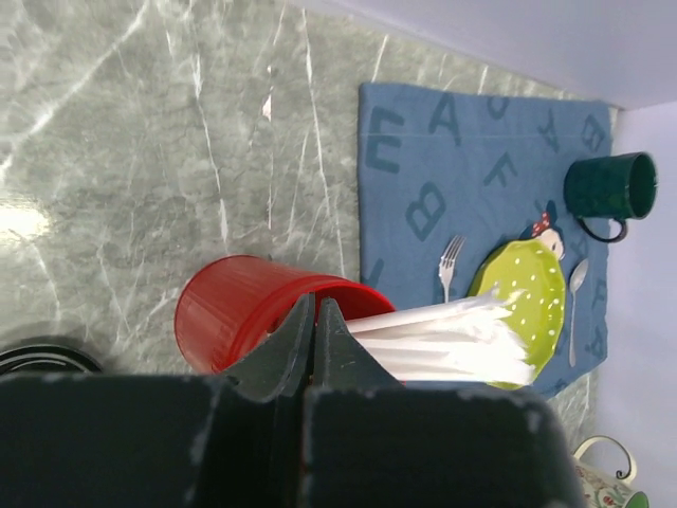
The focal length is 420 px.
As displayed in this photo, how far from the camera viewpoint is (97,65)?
0.280 metres

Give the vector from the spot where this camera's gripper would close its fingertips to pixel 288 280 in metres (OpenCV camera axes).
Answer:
(-0.020, -0.005, 0.072)

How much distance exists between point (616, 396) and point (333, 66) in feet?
2.391

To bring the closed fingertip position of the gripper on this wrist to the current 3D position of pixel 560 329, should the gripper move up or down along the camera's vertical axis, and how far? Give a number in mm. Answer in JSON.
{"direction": "down", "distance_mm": 84}

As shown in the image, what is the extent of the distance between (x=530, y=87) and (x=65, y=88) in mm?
519

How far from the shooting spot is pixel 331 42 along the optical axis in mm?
374

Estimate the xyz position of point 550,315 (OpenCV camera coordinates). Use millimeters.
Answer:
(298, 83, 573)

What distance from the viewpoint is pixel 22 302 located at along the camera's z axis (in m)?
0.269

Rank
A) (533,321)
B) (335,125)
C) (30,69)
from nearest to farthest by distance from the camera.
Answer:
(30,69) < (335,125) < (533,321)

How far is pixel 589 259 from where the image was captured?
640 millimetres

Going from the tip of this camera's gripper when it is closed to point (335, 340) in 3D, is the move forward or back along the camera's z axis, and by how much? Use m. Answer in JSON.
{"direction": "back", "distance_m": 0.049}

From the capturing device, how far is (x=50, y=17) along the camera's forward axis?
10.41 inches

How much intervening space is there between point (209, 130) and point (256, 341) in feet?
0.644

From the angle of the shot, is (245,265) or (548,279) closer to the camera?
(245,265)

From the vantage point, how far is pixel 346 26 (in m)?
0.381

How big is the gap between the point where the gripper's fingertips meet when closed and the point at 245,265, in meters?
0.163

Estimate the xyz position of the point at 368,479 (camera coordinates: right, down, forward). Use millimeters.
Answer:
(2, 16, 29)

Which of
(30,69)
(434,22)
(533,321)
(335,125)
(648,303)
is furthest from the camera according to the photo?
(648,303)

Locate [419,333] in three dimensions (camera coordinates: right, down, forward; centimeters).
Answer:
(4.3, 4.0, 21.4)

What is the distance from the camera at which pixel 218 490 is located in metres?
0.039

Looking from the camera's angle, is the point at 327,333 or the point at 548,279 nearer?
the point at 327,333

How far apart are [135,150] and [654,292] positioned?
76.5cm

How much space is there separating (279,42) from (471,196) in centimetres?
26.6

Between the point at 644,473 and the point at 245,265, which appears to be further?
the point at 644,473

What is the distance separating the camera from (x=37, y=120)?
0.265m

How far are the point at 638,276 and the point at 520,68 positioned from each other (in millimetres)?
415

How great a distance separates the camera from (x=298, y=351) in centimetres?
9.3
